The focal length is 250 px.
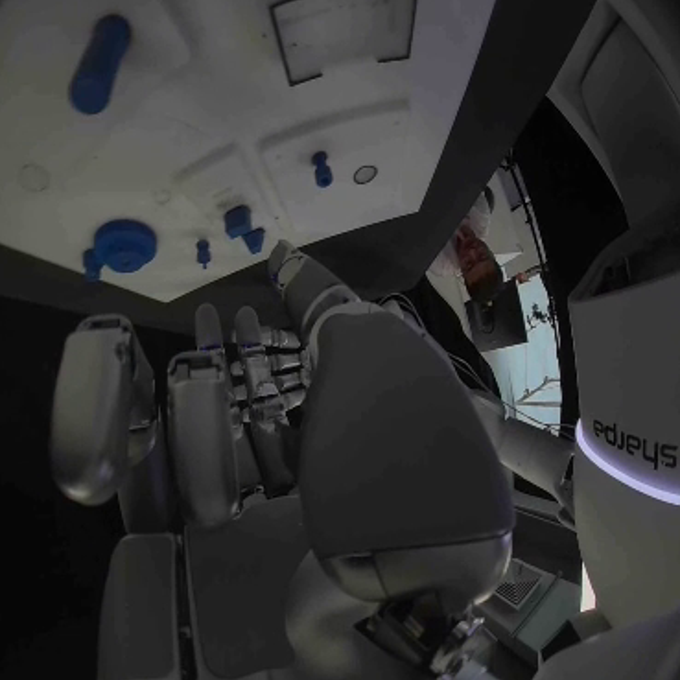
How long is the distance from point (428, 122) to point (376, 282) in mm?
411

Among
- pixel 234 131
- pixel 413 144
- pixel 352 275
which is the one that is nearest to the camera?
pixel 234 131

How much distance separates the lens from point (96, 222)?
0.13 m

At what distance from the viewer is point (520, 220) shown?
2.25 metres

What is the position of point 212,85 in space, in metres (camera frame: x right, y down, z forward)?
(-0.067, -0.116, 0.099)

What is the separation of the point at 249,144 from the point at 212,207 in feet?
0.21

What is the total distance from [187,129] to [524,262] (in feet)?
11.19

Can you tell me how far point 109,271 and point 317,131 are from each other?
0.25m

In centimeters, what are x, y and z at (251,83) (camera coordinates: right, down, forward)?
(-4.7, -12.0, 10.9)

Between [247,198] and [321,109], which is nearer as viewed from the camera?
[321,109]

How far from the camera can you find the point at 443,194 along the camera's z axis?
288 millimetres

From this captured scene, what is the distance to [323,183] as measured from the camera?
0.578 ft

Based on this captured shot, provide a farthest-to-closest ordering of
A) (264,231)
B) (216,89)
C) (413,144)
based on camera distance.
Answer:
(264,231) → (413,144) → (216,89)

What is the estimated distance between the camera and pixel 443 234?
0.41 metres

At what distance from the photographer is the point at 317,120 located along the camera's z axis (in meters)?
0.15

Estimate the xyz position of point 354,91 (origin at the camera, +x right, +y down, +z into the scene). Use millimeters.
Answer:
(13, -131, 133)

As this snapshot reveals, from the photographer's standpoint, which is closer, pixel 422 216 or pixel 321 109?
pixel 321 109

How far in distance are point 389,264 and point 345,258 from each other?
0.13 metres

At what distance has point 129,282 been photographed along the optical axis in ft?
0.76

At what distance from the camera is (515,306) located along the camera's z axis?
5.105ft

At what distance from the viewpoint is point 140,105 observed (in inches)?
3.26

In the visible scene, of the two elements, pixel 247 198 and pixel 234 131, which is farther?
pixel 247 198

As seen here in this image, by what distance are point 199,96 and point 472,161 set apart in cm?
26.9
